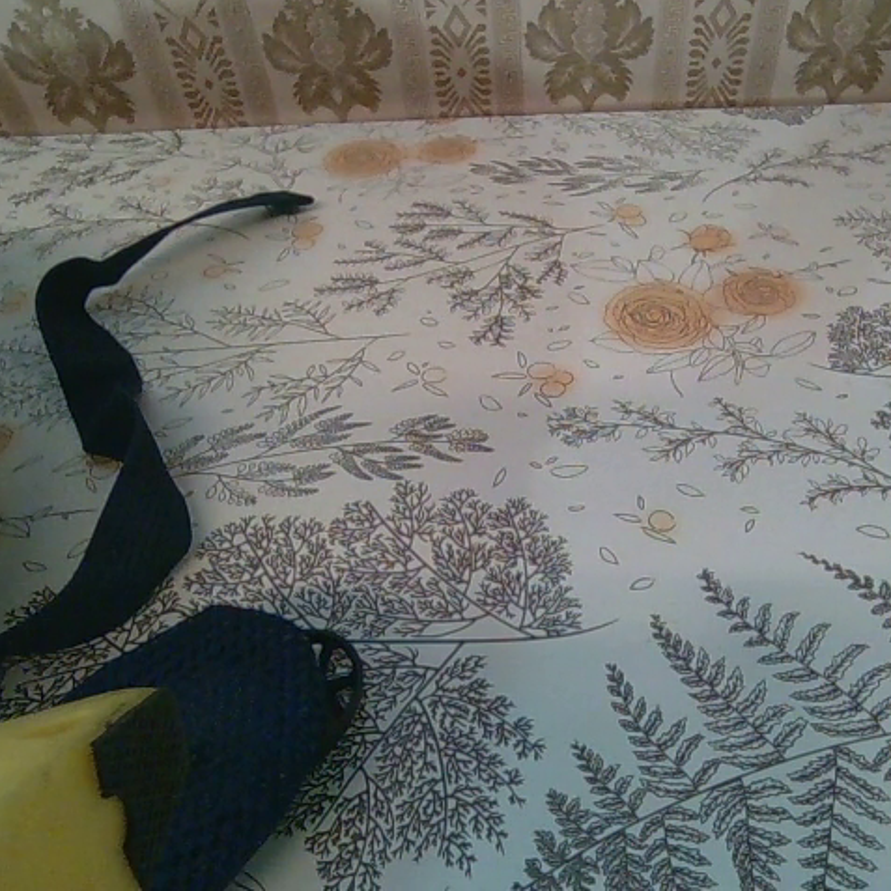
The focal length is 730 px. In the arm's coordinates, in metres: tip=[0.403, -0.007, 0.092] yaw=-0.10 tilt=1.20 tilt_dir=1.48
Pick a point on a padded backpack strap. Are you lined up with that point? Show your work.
Padded backpack strap: at (238, 714)
Spot straight below the gripper: (552, 876)
Offset right in the image ≈ -0.063 m
Offset up in the image ≈ 0.025 m
Image right, in the arm's axes = (cos(yaw), sin(yaw)) = (cos(-0.10), sin(-0.10)) = (0.995, -0.100)
Image up, in the arm's axes = (-sin(yaw), cos(yaw)) = (0.100, 0.995)
Move = offset right · image right + offset up · image up = -0.063 · (0.995, -0.100) + 0.025 · (0.100, 0.995) = (-0.060, 0.031) m
New position = tip + move = (0.403, -0.007) + (-0.060, 0.031) = (0.343, 0.024) m
Length of the move = √((-0.060)² + 0.031²) = 0.068 m
Lined up (within 0.02 m)? 0.068 ≥ 0.02, so no
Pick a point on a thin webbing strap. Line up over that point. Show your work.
Thin webbing strap: at (144, 509)
Spot straight below the gripper: (552, 876)
Offset right in the image ≈ -0.105 m
Offset up in the image ≈ 0.083 m
Image right, in the arm's axes = (cos(yaw), sin(yaw)) = (cos(-0.10), sin(-0.10)) = (0.995, -0.100)
Image up, in the arm's axes = (-sin(yaw), cos(yaw)) = (0.100, 0.995)
Move = offset right · image right + offset up · image up = -0.105 · (0.995, -0.100) + 0.083 · (0.100, 0.995) = (-0.096, 0.093) m
New position = tip + move = (0.403, -0.007) + (-0.096, 0.093) = (0.307, 0.086) m
Length of the move = √((-0.096)² + 0.093²) = 0.134 m
Lined up before moving (within 0.02 m)? 0.134 ≥ 0.02, so no
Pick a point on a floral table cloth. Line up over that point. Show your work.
Floral table cloth: at (733, 462)
Spot straight below the gripper: (552, 876)
Offset right in the image ≈ 0.059 m
Offset up in the image ≈ 0.110 m
Image right, in the arm's axes = (cos(yaw), sin(yaw)) = (cos(-0.10), sin(-0.10)) = (0.995, -0.100)
Image up, in the arm's axes = (-sin(yaw), cos(yaw)) = (0.100, 0.995)
Move = offset right · image right + offset up · image up = 0.059 · (0.995, -0.100) + 0.110 · (0.100, 0.995) = (0.070, 0.104) m
New position = tip + move = (0.403, -0.007) + (0.070, 0.104) = (0.473, 0.097) m
Length of the move = √(0.070² + 0.104²) = 0.125 m
Lined up before moving (within 0.02 m)? 0.125 ≥ 0.02, so no
